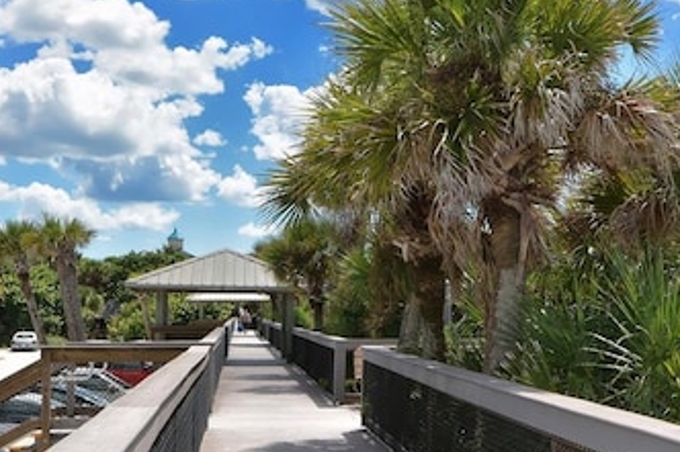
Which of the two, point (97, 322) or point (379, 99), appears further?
point (97, 322)

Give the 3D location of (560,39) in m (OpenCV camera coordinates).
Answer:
(2.08, -1.76, 9.78)

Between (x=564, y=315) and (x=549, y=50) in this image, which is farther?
(x=549, y=50)

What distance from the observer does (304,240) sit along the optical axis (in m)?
35.5

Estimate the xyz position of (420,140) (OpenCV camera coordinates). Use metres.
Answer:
(0.75, -0.79, 9.57)

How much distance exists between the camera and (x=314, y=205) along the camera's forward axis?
57.1ft

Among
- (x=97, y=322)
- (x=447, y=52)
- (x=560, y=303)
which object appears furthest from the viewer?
(x=97, y=322)

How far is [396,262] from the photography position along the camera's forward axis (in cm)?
1669

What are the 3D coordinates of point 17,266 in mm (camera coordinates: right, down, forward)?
(-14427, 1911, 48497)

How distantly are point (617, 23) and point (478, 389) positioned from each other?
4.53m

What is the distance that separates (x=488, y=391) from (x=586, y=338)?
3.27 ft

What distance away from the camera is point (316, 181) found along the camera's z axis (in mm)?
12819

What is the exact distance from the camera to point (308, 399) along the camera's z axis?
66.5 feet

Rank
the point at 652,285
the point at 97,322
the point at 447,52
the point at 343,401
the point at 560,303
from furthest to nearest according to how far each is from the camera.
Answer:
the point at 97,322, the point at 343,401, the point at 447,52, the point at 560,303, the point at 652,285

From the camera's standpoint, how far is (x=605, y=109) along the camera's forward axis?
9.50 metres

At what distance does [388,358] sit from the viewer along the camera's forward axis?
11987mm

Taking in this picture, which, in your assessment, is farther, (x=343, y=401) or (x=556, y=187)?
(x=343, y=401)

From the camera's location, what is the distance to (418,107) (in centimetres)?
1000

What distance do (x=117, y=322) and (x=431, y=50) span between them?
58482mm

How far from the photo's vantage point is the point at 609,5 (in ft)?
32.7

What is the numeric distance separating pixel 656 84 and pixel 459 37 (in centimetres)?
212

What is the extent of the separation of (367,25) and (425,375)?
11.4ft

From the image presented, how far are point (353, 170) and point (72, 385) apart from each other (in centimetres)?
866
